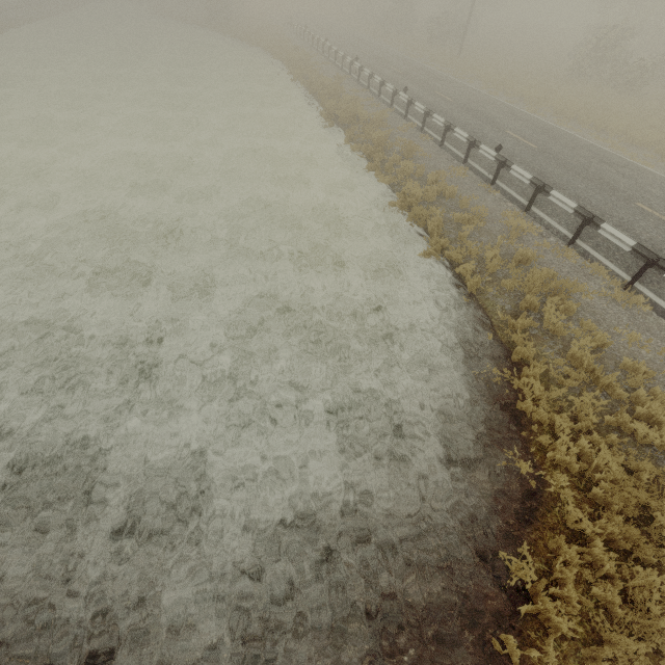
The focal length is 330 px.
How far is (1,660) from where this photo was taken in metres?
3.86

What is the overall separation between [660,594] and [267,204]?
12862 millimetres

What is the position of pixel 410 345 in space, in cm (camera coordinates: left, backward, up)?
(-176, -747, -29)

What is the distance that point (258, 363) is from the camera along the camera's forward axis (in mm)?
7047

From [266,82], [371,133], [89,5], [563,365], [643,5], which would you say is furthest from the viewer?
[89,5]

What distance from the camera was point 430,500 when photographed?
205 inches

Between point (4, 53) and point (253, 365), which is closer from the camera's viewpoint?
point (253, 365)

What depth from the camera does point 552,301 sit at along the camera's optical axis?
25.4 feet

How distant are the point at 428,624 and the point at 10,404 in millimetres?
7753

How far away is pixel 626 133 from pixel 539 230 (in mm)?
13763

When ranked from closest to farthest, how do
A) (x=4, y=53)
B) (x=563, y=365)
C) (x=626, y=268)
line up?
(x=563, y=365)
(x=626, y=268)
(x=4, y=53)

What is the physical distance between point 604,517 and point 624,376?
3.28 metres

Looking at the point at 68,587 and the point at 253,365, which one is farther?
the point at 253,365

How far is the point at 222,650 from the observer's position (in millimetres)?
3996

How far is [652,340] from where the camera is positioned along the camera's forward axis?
720cm

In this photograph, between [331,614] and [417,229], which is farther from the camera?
[417,229]

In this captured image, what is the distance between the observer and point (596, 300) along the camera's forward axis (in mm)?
8180

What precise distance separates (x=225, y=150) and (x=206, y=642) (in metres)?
16.9

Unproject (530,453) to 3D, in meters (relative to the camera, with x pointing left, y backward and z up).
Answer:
(-3.39, -5.70, -2.07)

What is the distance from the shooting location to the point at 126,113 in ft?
60.1

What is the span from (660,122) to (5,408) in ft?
95.6
